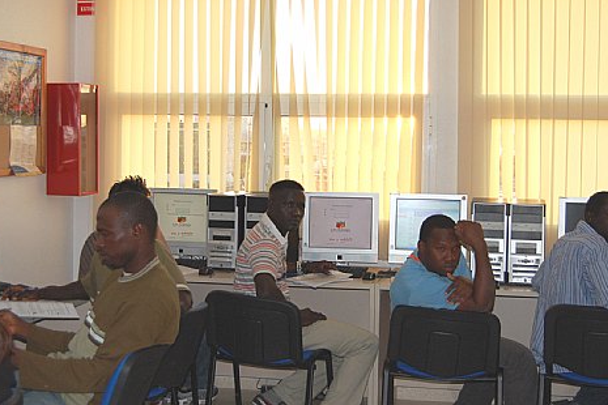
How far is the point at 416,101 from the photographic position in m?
6.19

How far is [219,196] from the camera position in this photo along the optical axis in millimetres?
5719

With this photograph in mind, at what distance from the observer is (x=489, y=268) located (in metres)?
4.56

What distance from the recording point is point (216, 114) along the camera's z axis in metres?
6.46

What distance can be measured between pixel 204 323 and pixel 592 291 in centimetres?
181

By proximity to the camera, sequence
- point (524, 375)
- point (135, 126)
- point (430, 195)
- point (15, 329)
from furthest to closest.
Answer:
1. point (135, 126)
2. point (430, 195)
3. point (524, 375)
4. point (15, 329)

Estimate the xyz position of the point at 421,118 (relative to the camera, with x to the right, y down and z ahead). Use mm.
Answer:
(763, -547, 6184)

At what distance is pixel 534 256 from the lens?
5397 millimetres

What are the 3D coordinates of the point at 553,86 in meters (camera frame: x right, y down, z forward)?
(1.58, -0.73, 6.02)

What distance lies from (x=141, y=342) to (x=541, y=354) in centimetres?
219

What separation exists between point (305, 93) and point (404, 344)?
99.6 inches

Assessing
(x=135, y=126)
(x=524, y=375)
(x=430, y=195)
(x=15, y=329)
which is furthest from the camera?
(x=135, y=126)

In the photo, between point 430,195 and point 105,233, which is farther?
point 430,195

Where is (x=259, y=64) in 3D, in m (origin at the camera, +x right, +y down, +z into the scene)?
(-0.30, -0.92, 6.39)

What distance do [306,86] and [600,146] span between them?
1.93m

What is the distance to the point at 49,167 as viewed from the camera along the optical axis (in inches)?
245

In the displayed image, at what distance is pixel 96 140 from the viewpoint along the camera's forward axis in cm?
651

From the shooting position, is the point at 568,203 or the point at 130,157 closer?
the point at 568,203

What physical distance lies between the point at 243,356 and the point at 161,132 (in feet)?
8.02

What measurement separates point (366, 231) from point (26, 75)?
230 centimetres

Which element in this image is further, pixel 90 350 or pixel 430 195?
pixel 430 195

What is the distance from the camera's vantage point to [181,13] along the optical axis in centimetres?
647

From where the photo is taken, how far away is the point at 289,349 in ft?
14.5
